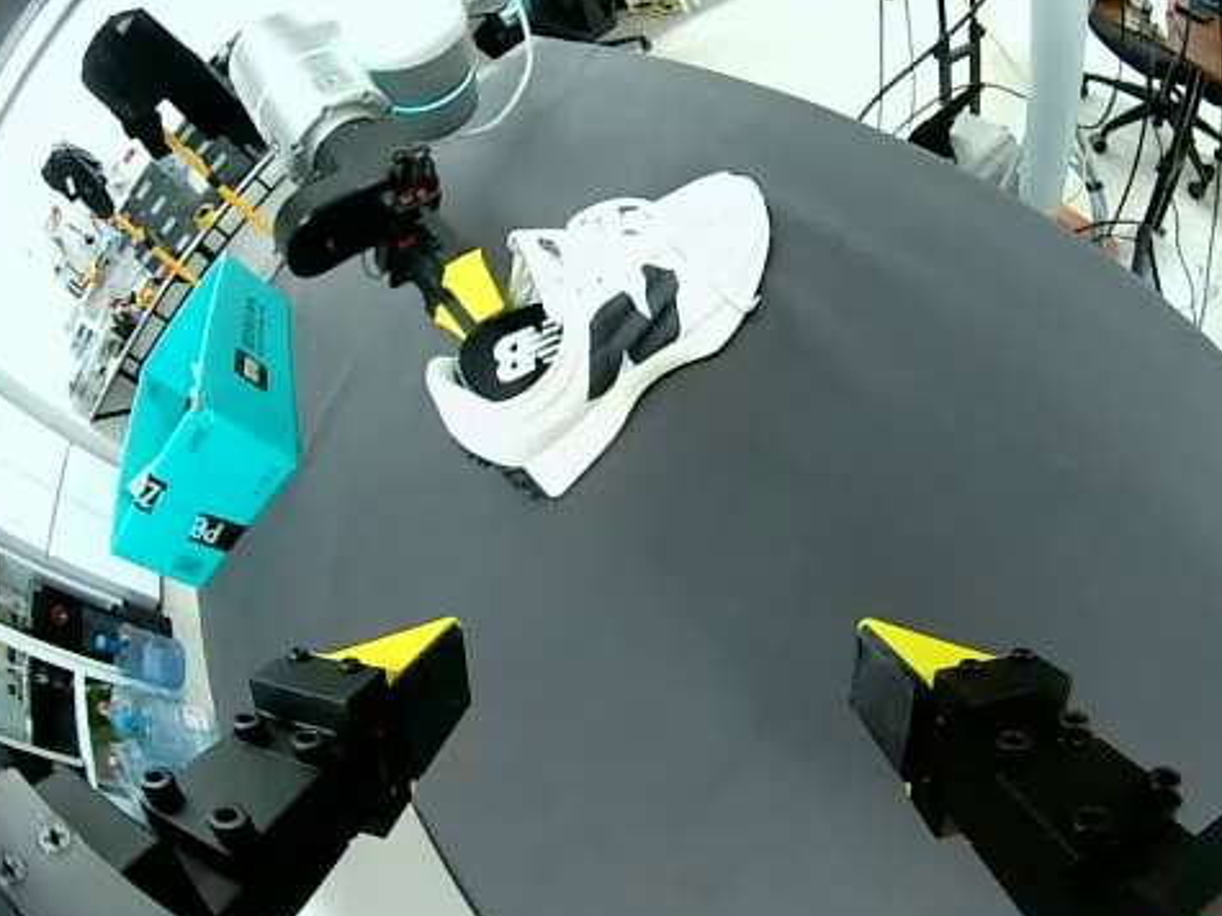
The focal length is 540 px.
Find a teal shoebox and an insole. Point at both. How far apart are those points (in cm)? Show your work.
Teal shoebox: at (212, 443), depth ~ 43.5 cm
Insole: at (515, 346), depth ~ 32.3 cm
Difference across the image ~ 39.7 cm
Depth difference = 43.5 - 32.3 = 11.2 cm
Straight-line distance = sqrt(difference across the image**2 + depth difference**2) = sqrt(39.7**2 + 11.2**2) = 41.2 cm
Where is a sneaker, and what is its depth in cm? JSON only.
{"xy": [629, 294], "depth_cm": 34.2}
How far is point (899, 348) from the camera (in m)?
0.34
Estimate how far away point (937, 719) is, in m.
0.07
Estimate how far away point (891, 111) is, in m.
1.48
